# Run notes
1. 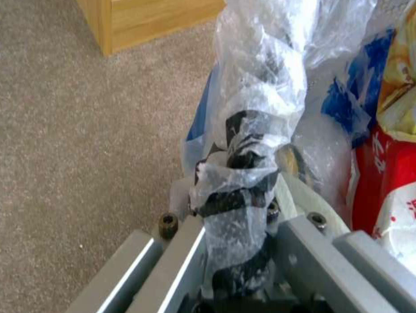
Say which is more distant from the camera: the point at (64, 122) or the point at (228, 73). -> Probably the point at (64, 122).
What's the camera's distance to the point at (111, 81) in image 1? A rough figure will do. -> It's roughly 401 millimeters from the lens.
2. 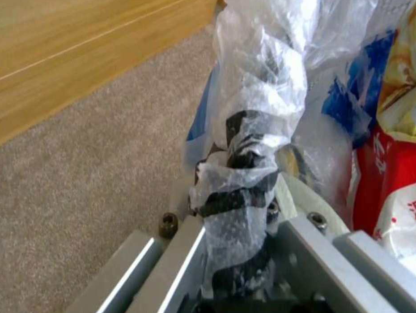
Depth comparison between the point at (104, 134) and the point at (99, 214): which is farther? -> Looks like the point at (104, 134).
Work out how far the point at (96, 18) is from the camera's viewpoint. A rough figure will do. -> 345 millimeters, roughly.
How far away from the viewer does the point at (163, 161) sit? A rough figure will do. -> 410 millimeters or so.
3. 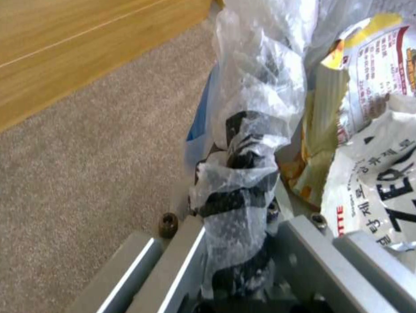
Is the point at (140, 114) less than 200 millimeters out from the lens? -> No
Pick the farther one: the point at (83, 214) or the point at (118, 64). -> That would be the point at (118, 64).
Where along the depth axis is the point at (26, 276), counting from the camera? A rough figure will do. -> The camera is 279 millimeters from the point at (26, 276).
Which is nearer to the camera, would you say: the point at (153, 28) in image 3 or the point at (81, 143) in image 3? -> The nearer one is the point at (81, 143) in image 3.
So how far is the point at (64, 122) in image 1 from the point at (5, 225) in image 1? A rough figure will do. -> It's about 134 millimeters.
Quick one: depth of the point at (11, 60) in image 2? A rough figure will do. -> Looks like 280 millimeters.
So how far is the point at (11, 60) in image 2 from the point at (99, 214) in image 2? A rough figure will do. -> I'd say 194 millimeters.
